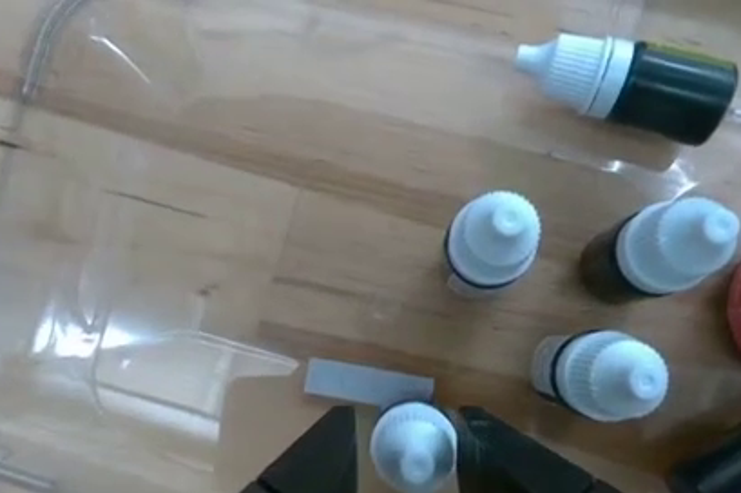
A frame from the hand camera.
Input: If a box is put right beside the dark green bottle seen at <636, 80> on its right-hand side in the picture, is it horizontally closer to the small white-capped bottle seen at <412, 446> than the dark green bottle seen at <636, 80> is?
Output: no
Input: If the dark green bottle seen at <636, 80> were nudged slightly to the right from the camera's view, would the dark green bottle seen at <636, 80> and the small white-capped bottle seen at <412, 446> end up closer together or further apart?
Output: further apart
